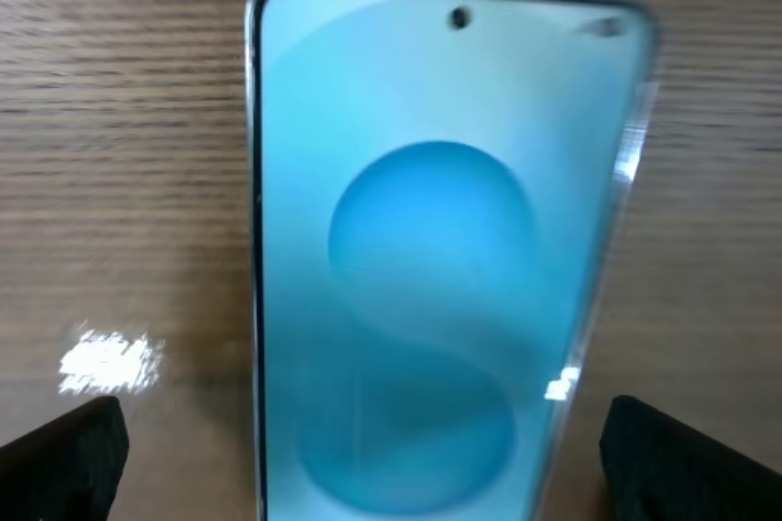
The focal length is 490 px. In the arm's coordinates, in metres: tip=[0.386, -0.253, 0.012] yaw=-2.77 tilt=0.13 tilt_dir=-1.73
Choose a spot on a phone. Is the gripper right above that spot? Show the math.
Phone: at (447, 96)
Spot straight below the gripper: (360, 383)
Gap right in the picture: about 0.015 m
Gap up in the picture: about 0.060 m
Picture right, in the arm's axes = (cos(yaw), sin(yaw)) = (cos(-2.77), sin(-2.77)) = (-0.932, -0.363)
Picture up, in the arm's axes = (-sin(yaw), cos(yaw)) = (0.363, -0.932)
Move = gap right * picture right + gap up * picture up = 0.015 * (-0.932, -0.363) + 0.060 * (0.363, -0.932) = (0.008, -0.061) m
Target = tip + move = (0.386, -0.253) + (0.008, -0.061) = (0.394, -0.314) m
Length of the move = sqrt(0.008^2 + (-0.061)^2) = 0.062 m
Lined up (within 0.02 m)? 0.062 >= 0.02, so no
